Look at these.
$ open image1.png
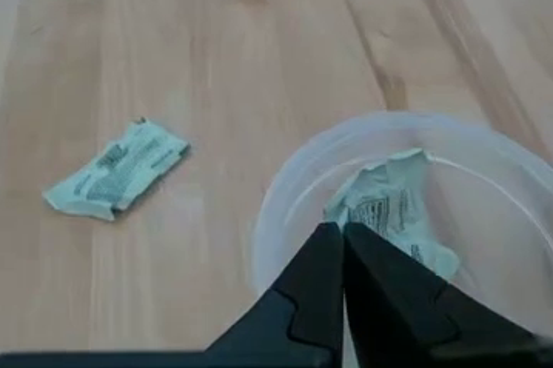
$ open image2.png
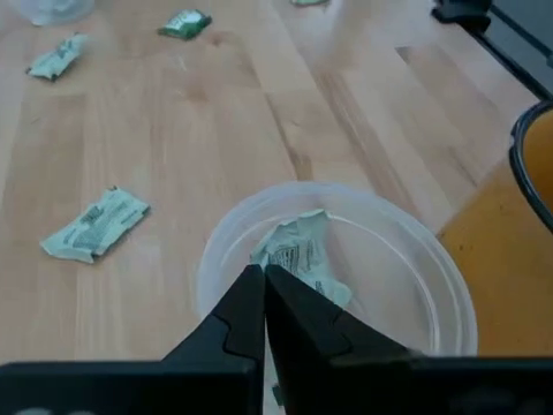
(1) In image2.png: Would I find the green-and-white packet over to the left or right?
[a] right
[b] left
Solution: b
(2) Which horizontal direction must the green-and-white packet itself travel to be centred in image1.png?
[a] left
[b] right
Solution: b
